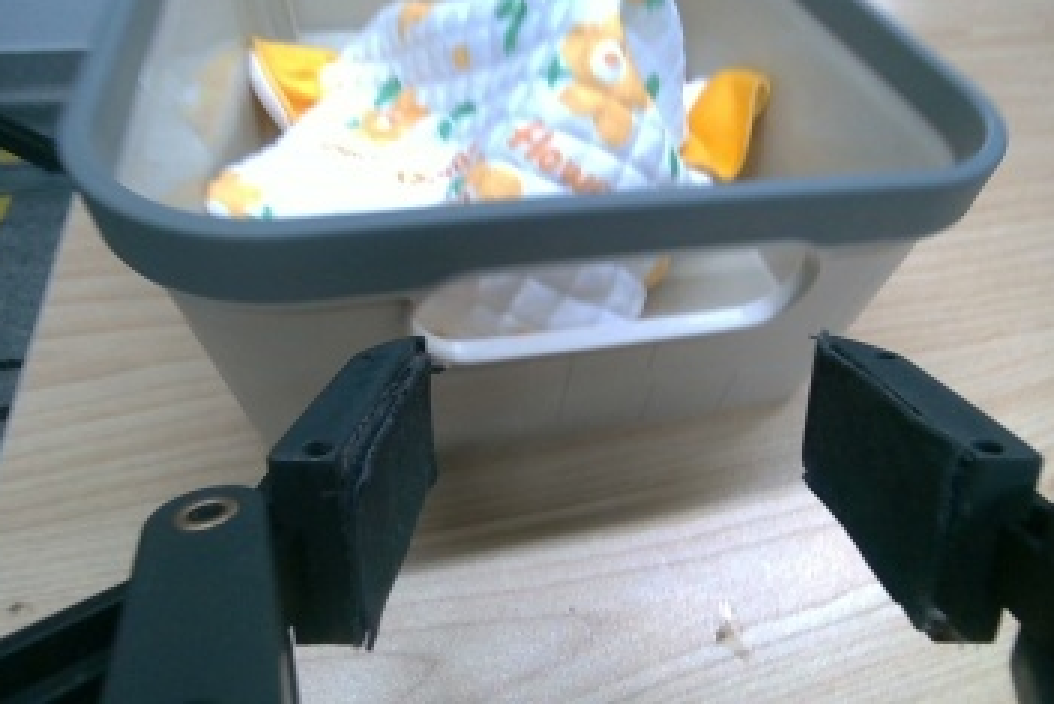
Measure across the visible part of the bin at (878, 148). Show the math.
Actual size ~ 16.4 cm
Opposite edges: (97, 218), (956, 218)
Apparent size = 956 - 97 = 859 px
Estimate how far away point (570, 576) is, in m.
0.163
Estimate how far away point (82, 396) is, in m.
0.182
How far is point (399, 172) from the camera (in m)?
0.181
